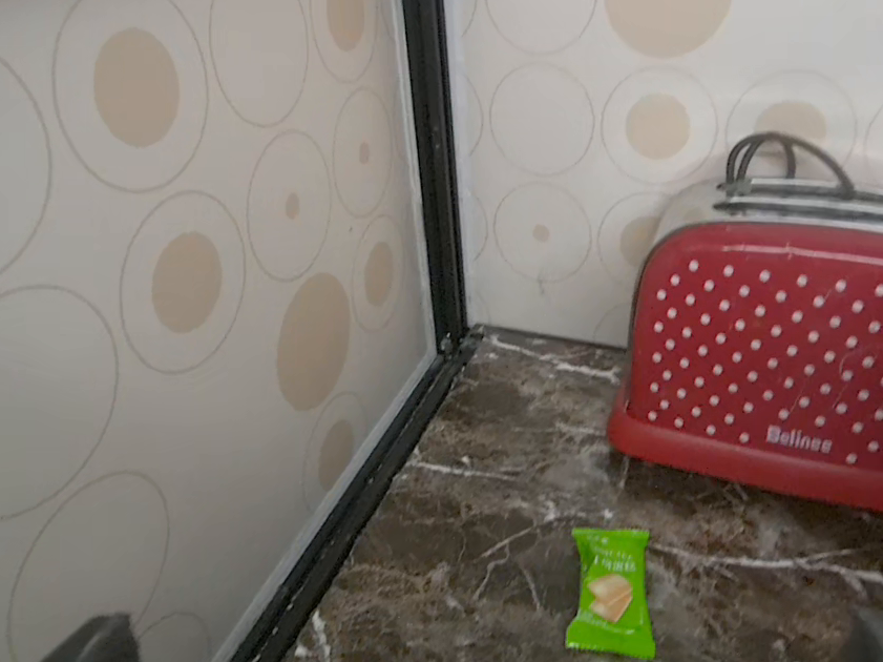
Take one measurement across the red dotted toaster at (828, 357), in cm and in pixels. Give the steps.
Real span ≈ 22.0 cm
Opposite edges: (801, 495), (862, 189)
Span in the image = √((862 - 801)² + (495 - 189)²) = 312 px
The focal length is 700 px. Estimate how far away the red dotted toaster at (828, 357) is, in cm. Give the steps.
Depth = focal length × real span / span in the image = 700 × 22.0 / 312 = 49.4 cm
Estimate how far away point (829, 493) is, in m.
0.507
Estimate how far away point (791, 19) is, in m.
0.573
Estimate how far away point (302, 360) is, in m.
0.562
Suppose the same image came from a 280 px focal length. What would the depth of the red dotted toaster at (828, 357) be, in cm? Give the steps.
Depth = focal length × real span / span in the image = 280 × 22.0 / 312 = 19.7 cm
